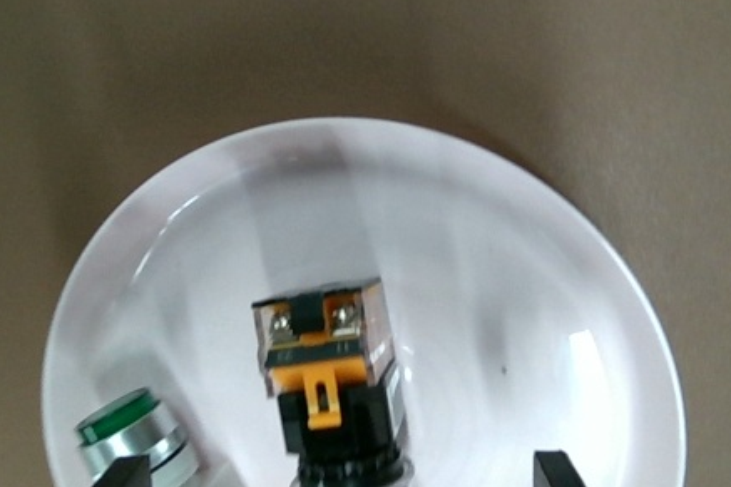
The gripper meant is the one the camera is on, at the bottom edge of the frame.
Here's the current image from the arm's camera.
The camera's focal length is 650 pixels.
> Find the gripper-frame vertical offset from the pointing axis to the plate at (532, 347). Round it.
Up 1 inch
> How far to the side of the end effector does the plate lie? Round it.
Right 2 inches
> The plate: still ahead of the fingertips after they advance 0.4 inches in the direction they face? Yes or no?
Yes
